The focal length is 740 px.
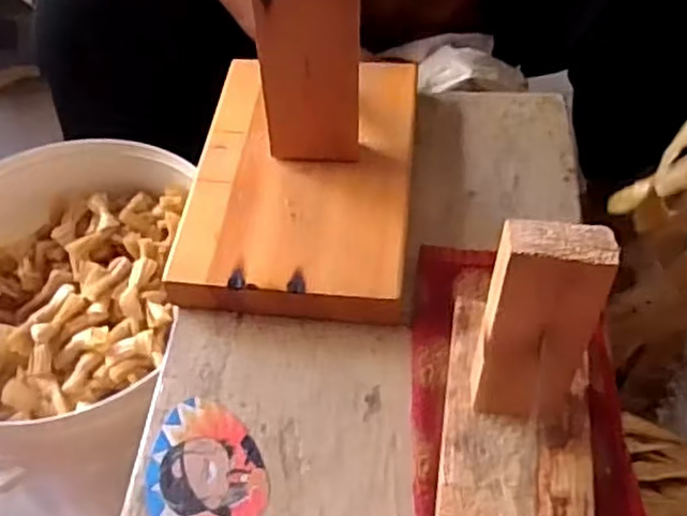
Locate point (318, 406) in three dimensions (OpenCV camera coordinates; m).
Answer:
(-0.014, 0.081, 0.408)

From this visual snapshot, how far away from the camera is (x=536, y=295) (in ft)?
1.003

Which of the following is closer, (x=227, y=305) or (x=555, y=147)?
(x=227, y=305)

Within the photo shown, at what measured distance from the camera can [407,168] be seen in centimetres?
47.9

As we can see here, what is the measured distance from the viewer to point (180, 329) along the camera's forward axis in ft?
1.431

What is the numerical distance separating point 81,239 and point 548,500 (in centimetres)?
48.9

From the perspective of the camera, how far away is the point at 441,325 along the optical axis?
16.78 inches

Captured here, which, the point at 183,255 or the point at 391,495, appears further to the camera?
the point at 183,255

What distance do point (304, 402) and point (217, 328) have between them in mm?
71

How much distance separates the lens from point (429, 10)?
2.476 feet

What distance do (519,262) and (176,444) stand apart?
0.212 m

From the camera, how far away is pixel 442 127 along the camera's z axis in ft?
1.749

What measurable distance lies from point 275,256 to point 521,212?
164mm

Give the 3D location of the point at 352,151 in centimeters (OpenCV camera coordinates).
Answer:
(0.5, -7.0, 48.3)

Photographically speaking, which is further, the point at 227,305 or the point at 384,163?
the point at 384,163

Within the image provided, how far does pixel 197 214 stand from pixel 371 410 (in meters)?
0.163

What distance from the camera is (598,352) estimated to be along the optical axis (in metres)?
0.415

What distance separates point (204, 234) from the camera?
44.8 cm

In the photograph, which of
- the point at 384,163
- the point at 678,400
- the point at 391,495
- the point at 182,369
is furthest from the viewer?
the point at 678,400

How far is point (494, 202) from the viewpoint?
0.488 m

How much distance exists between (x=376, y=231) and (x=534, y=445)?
0.502 ft

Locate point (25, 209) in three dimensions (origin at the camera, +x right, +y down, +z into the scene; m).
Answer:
(-0.314, -0.048, 0.715)

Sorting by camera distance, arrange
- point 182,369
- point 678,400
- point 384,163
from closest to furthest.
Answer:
point 182,369 → point 384,163 → point 678,400
